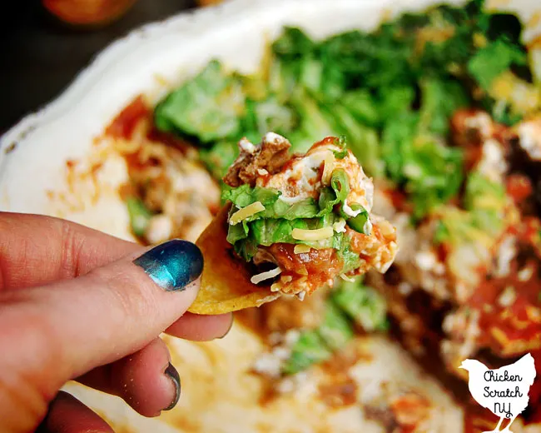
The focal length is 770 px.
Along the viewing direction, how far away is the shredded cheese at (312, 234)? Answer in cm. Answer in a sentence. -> Seen from the camera, the shredded cheese at (312, 234) lies at a depth of 17.5 centimeters.
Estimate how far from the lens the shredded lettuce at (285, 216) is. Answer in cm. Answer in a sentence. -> In this image, the depth of the shredded lettuce at (285, 216) is roughly 17.9 centimeters.
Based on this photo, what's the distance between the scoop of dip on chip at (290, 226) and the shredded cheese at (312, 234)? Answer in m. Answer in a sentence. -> Taking depth into account, the scoop of dip on chip at (290, 226) and the shredded cheese at (312, 234) are 0.006 meters apart.
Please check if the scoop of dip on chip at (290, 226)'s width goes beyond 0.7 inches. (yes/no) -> yes
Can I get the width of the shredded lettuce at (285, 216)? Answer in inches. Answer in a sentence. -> The shredded lettuce at (285, 216) has a width of 0.5 inches.
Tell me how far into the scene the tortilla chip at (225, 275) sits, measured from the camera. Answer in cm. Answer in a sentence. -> In camera coordinates, the tortilla chip at (225, 275) has a depth of 19.8 centimeters.
